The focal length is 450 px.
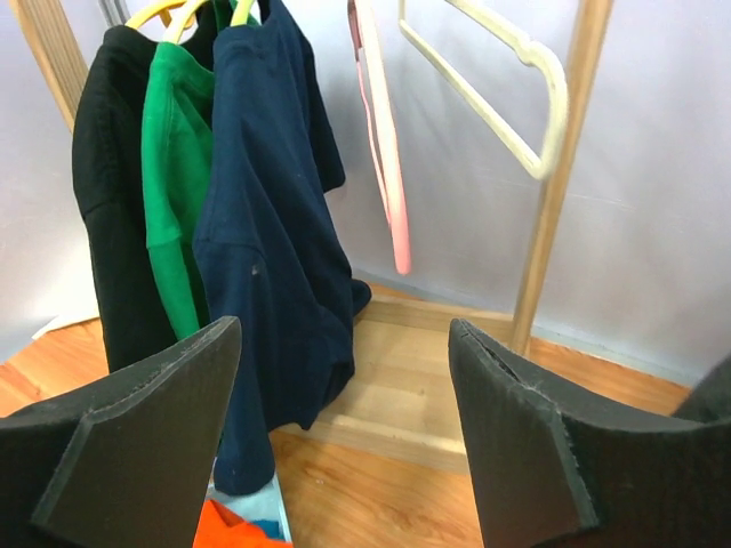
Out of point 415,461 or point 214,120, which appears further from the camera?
point 415,461

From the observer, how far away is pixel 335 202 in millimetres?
800

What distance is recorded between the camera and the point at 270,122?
33.3 centimetres

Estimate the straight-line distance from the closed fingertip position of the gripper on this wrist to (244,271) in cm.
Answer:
16.2

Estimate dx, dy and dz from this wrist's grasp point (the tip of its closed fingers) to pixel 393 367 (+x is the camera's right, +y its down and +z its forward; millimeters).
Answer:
(54, 125, 521)

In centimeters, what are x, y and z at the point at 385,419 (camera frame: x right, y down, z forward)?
(3.2, 20.1, 60.2)

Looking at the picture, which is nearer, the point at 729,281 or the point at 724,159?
the point at 724,159

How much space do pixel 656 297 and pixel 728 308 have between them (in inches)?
3.03

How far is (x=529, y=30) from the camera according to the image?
489mm

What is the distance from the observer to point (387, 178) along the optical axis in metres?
0.269

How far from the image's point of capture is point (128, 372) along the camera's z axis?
96 mm

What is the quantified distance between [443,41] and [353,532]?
592 mm

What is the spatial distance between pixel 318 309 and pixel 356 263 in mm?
474

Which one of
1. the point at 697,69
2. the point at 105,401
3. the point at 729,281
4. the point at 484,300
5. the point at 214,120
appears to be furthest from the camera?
the point at 484,300

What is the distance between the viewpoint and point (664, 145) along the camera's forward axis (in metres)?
0.487

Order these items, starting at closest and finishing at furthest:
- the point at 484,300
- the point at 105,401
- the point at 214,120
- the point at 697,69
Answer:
1. the point at 105,401
2. the point at 214,120
3. the point at 697,69
4. the point at 484,300

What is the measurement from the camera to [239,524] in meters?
0.425

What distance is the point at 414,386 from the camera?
25.20 inches

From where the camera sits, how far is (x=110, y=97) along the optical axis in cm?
29.7

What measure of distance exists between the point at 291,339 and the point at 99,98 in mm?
224

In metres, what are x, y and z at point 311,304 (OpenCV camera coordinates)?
(-0.043, 0.028, 0.381)

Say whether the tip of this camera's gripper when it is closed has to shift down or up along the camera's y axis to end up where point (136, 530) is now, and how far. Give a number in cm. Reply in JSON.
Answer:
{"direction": "down", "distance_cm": 2.9}

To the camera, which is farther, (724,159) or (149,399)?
(724,159)

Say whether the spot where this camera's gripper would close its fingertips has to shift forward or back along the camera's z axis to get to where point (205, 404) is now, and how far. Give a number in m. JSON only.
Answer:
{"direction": "back", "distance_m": 0.033}

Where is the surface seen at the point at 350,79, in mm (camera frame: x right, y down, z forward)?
(-17, -278, 641)

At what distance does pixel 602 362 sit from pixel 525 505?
2.182ft

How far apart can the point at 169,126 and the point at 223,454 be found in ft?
0.786
